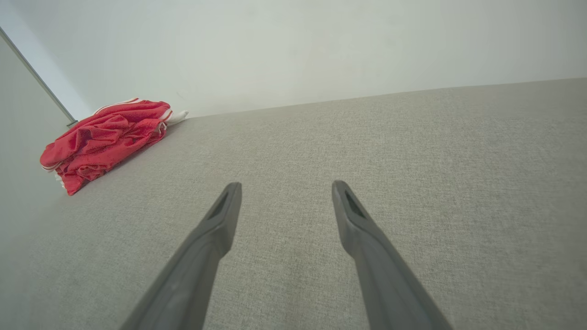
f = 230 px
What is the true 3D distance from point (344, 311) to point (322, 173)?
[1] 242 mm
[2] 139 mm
2
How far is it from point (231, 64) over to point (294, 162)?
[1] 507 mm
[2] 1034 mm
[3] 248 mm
1
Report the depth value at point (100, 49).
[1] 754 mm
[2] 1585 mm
1
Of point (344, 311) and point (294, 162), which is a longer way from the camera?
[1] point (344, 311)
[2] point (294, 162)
2
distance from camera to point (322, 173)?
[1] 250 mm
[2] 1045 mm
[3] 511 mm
1
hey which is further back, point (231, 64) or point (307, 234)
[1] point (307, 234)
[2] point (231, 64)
2
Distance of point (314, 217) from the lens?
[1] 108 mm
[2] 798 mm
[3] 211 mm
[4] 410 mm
3
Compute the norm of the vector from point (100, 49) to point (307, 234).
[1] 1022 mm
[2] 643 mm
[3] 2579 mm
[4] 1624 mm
1
